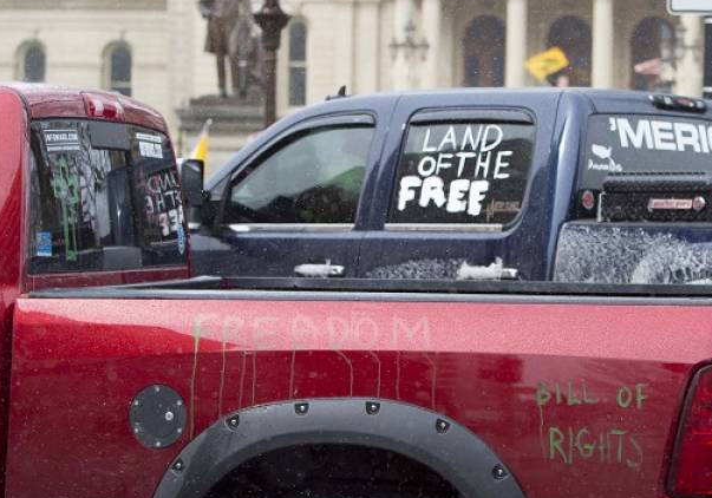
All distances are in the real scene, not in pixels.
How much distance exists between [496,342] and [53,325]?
1.22m

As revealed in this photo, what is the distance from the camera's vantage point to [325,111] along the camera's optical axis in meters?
9.26

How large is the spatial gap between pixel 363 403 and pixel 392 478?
0.83 feet

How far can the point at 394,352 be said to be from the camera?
5125mm

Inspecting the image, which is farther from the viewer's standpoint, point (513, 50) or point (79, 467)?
point (513, 50)

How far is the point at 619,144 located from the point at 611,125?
9 centimetres

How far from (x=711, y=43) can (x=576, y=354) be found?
6.90 meters

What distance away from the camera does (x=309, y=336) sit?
205 inches

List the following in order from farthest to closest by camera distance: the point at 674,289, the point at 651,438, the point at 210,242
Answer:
the point at 210,242 > the point at 674,289 > the point at 651,438

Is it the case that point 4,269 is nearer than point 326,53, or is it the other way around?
point 4,269

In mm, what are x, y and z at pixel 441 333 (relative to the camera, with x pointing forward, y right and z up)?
(5102, 217, -216)

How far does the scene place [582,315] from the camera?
5.01m

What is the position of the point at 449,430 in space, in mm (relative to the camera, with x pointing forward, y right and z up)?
(5051, 236, -460)

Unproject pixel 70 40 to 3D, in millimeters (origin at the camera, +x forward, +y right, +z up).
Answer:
(76621, -10772, 7868)

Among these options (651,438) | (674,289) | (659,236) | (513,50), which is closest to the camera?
(651,438)

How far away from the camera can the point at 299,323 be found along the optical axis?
5230mm

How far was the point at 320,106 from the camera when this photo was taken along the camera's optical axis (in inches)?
364

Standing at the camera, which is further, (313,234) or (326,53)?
(326,53)

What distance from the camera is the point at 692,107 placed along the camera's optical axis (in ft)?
31.7

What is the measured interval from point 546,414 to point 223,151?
18.8 meters

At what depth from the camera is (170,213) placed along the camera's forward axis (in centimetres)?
693

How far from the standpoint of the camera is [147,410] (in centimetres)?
531

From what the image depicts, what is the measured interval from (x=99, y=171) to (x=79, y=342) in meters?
1.04
